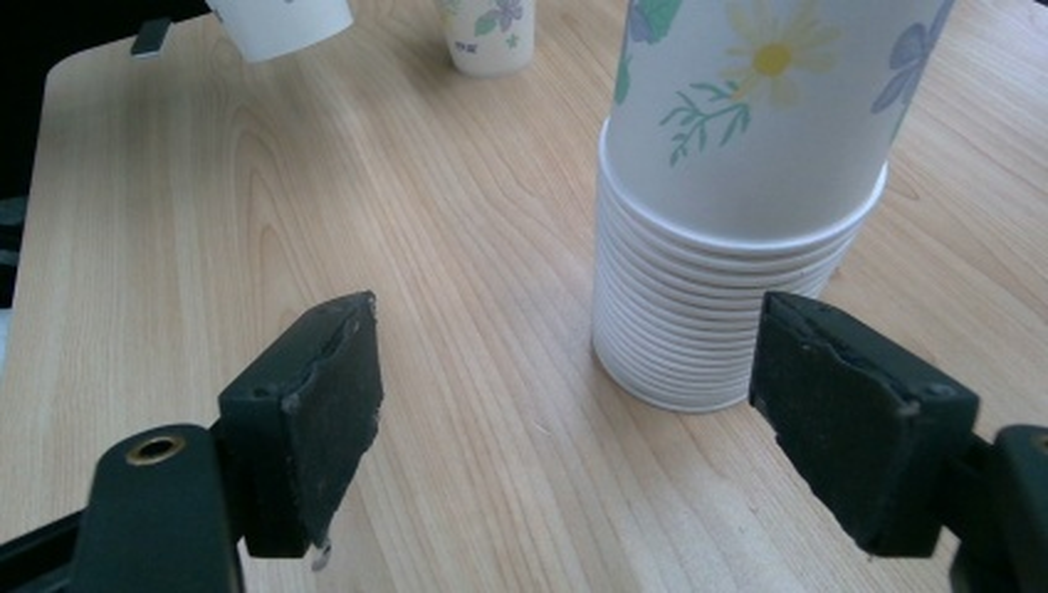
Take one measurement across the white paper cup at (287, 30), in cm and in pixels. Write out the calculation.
Actual size ≈ 4.8 cm
Edges: (226, 30), (339, 30)
Size in pixels = 339 - 226 = 113 px
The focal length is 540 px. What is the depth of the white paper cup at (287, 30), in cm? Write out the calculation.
Depth = focal length · actual size / size in pixels = 540 · 4.8 / 113 = 22.9 cm
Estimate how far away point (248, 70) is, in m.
0.362
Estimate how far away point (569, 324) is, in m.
0.225
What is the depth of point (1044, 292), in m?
0.214
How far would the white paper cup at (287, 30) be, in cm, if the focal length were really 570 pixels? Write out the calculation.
Depth = focal length · actual size / size in pixels = 570 · 4.8 / 113 = 24.2 cm
